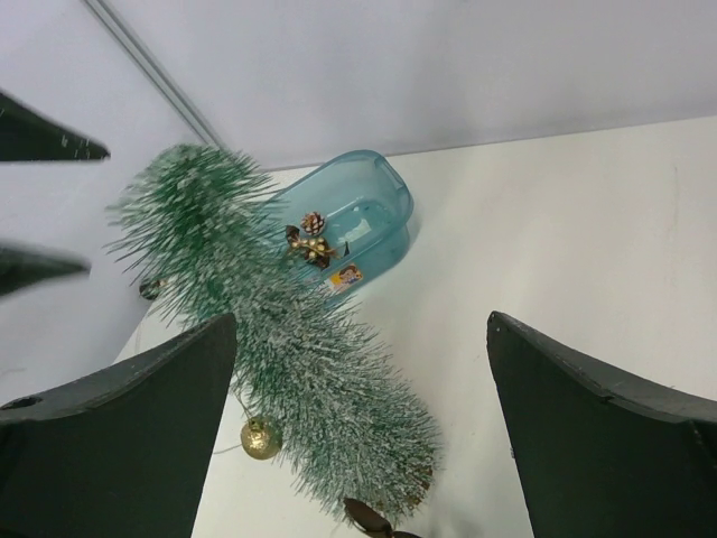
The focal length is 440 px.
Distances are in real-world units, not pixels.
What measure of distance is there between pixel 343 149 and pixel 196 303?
2.386 feet

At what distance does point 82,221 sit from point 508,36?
2.617ft

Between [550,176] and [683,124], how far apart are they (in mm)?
177

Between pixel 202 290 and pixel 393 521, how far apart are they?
0.330 metres

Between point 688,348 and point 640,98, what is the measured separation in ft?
1.229

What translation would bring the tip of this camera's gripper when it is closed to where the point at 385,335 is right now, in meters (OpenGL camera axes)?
(0.032, -0.069, -0.443)

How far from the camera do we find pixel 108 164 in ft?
2.794

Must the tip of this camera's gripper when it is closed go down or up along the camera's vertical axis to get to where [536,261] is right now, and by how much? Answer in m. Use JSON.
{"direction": "up", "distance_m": 0.030}

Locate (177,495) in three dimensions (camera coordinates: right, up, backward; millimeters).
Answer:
(-44, -53, -102)

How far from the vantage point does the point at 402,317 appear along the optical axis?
0.599 m

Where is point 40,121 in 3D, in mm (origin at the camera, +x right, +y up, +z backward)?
(-220, 103, -296)

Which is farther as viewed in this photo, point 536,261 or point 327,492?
point 536,261

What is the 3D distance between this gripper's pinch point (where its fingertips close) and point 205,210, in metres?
0.096

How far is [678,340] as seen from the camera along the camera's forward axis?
1.408ft

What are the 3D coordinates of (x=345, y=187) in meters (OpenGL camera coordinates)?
(-0.032, 0.149, -0.778)

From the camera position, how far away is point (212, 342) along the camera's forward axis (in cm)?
12.5

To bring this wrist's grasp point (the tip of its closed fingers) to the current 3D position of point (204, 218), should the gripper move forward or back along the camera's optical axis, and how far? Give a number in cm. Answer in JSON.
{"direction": "forward", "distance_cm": 5.0}

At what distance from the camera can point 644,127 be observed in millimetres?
607

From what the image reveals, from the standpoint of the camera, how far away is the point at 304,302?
263 millimetres

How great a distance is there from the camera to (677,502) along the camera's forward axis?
6.2 centimetres

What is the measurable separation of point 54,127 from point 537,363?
345 mm

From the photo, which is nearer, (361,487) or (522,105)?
(361,487)

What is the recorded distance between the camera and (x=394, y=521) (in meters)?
0.434

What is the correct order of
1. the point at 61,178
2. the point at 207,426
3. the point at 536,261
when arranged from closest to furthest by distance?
the point at 207,426 → the point at 536,261 → the point at 61,178

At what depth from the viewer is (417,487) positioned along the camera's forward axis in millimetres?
422

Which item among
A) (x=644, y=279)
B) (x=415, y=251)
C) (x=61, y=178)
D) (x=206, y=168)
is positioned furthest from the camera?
(x=61, y=178)

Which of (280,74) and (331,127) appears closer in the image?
(280,74)
